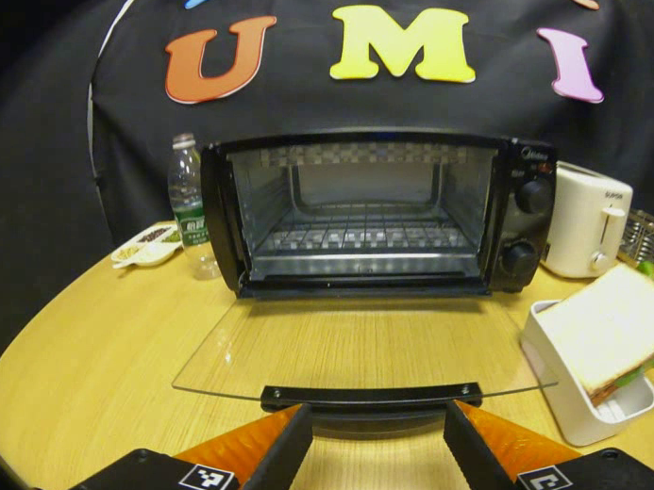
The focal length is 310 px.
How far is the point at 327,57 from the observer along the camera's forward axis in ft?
1.87

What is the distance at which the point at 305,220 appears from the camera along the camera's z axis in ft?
1.42

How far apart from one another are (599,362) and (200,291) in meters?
0.42

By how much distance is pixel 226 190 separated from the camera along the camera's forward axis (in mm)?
274

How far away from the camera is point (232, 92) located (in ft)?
2.01

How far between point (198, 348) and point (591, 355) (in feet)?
1.11

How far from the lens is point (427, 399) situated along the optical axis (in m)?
0.15

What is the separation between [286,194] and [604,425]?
48.1 centimetres

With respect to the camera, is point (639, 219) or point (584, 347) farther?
point (639, 219)

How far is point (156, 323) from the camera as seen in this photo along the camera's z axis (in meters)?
0.31

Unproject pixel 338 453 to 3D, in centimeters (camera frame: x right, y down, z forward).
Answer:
(0.0, 15.3, 15.3)

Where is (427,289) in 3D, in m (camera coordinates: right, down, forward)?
(0.098, 0.050, 0.283)

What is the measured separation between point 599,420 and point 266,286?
1.043 ft

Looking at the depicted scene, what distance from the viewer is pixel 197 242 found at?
369 mm

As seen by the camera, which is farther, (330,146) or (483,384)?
(330,146)

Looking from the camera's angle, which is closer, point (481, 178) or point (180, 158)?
point (481, 178)

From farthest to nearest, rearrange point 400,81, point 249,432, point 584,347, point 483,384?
1. point 400,81
2. point 483,384
3. point 584,347
4. point 249,432

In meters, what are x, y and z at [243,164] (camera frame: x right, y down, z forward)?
(-0.082, -0.089, 0.276)

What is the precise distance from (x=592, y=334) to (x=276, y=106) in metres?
0.71

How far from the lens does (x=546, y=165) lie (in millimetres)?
208

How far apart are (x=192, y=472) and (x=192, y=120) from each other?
781 mm

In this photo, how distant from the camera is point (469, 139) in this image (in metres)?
0.22

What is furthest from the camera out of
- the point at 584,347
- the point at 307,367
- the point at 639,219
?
the point at 639,219
